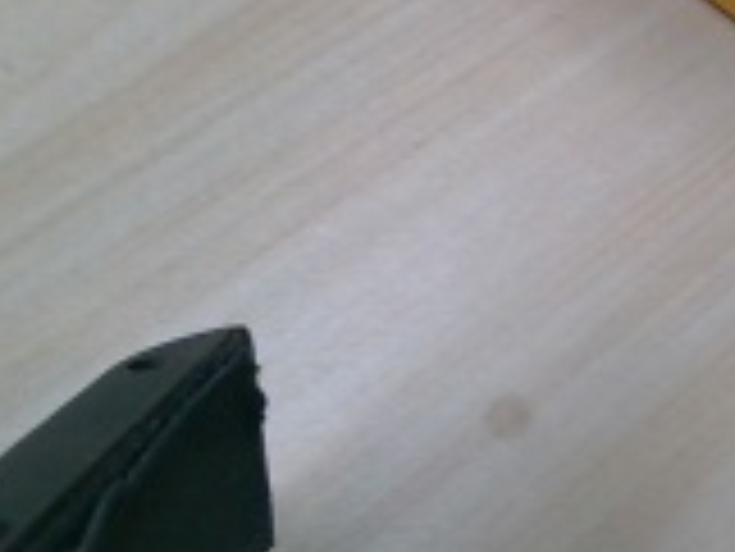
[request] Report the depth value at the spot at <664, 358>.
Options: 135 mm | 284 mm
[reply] 135 mm
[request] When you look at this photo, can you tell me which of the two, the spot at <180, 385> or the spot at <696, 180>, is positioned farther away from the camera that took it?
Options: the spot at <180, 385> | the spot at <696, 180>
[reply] the spot at <696, 180>
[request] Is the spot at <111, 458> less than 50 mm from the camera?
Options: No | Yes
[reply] No
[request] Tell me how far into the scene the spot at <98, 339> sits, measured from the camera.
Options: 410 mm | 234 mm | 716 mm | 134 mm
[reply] 134 mm
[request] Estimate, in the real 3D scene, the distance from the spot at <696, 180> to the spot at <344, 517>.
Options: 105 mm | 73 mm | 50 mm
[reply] 73 mm
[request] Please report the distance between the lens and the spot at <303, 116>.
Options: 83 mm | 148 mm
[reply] 148 mm
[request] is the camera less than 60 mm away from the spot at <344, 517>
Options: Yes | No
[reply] No
